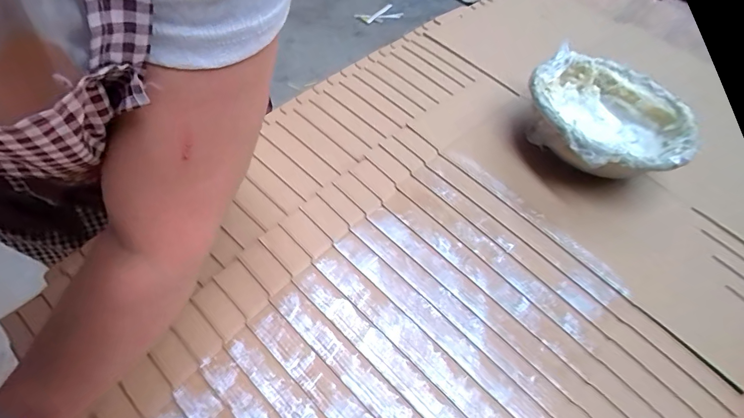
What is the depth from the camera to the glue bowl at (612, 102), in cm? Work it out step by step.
Edges: (529, 78), (694, 156)
Actual size across the view ≈ 22.8 cm
Size in the image = √((694 − 529)² + (156 − 78)²) = 183 px
Focal length ≈ 390 px
Depth = focal length × actual size / size in the image = 390 × 22.8 / 183 = 48.6 cm
